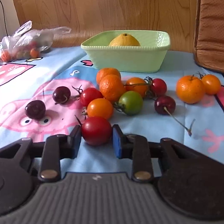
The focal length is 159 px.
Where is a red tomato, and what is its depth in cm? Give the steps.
Location: (96, 130)
Edge pixels: (95, 116), (98, 146)
Apparent span = sqrt((98 - 95)^2 + (146 - 116)^2) = 30 px
True span: about 2.5 cm
Depth = focal length * true span / apparent span = 159 * 2.5 / 30 = 13.2 cm
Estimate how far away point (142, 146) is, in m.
0.080
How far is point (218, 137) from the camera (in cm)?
12.8
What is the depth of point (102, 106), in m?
0.162
